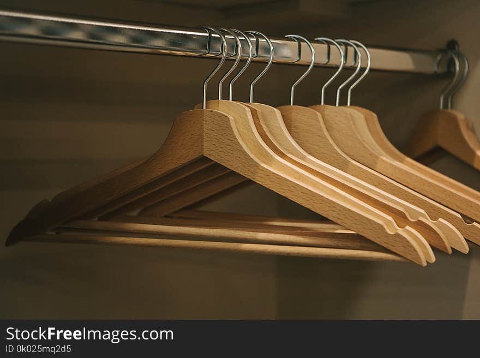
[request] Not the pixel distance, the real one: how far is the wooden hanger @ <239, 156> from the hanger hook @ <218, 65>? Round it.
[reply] 0.11 metres.
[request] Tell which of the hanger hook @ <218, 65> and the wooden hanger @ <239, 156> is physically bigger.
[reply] The wooden hanger.
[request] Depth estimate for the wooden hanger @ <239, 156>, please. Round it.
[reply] 0.93 metres.
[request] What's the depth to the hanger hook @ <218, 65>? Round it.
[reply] 0.99 metres.
